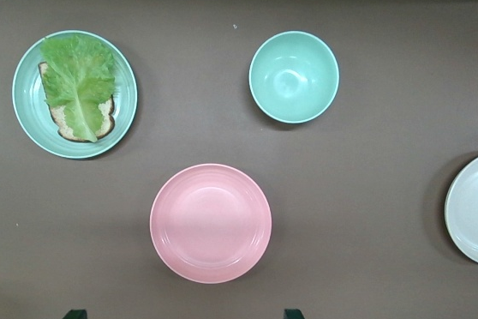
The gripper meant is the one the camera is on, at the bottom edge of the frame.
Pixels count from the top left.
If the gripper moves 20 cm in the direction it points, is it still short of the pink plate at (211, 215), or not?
Yes.

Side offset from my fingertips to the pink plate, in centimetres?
Right: 1.6 cm.

